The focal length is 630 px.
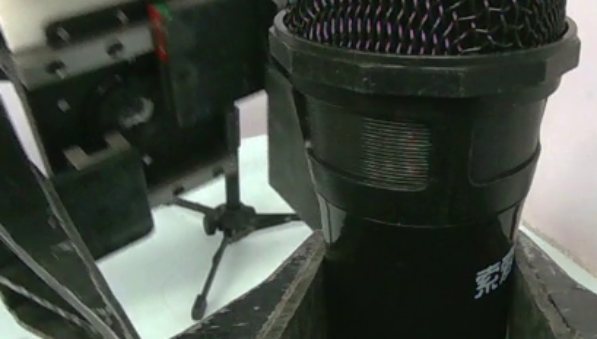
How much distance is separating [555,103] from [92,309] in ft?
1.943

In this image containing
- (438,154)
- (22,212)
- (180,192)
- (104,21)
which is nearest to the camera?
(438,154)

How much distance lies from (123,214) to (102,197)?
14 mm

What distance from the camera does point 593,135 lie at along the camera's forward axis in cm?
63.6

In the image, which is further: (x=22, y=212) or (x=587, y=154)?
(x=587, y=154)

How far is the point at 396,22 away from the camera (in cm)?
8.6

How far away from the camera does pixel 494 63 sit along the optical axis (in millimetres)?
82

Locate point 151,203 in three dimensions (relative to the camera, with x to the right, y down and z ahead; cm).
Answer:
(-6.0, 1.4, 28.2)

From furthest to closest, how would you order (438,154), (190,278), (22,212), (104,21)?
1. (190,278)
2. (104,21)
3. (22,212)
4. (438,154)

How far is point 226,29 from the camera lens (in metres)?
0.244

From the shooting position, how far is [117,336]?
0.217 metres

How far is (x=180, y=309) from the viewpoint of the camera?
610 mm

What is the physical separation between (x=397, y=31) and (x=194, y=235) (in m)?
0.637

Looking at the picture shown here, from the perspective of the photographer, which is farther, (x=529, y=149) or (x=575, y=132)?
(x=575, y=132)

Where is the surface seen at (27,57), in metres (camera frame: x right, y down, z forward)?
(-0.083, -0.035, 0.216)

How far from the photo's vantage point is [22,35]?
0.216 metres

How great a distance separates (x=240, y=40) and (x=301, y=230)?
1.576ft

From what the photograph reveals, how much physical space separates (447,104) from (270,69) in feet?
0.599

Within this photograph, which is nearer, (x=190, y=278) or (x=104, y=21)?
(x=104, y=21)

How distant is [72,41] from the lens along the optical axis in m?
0.223

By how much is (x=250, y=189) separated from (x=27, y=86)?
1.880ft

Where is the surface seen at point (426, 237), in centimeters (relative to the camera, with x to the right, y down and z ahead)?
(2.1, 1.1, 9.9)

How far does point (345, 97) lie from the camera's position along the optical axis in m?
0.093
